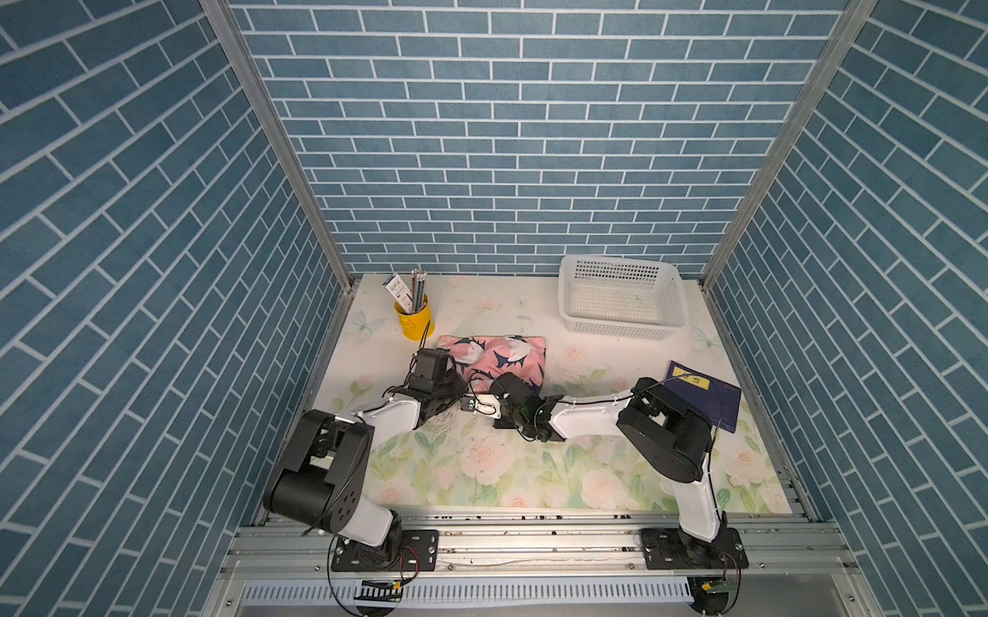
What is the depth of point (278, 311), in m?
0.910
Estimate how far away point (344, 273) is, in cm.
121.6
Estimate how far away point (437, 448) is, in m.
0.886
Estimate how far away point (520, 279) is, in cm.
125.0
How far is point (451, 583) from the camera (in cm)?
71.9
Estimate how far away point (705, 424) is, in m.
0.538
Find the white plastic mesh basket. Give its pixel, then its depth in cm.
(614, 297), 119.0 cm
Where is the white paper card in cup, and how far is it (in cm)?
(393, 284), 98.5 cm
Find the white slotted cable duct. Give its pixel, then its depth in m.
(311, 593), 0.710 m
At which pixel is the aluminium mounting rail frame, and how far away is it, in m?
(504, 545), 0.766 m
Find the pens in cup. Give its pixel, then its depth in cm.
(418, 278), 99.6 cm
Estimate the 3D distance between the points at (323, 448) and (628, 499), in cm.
63.1
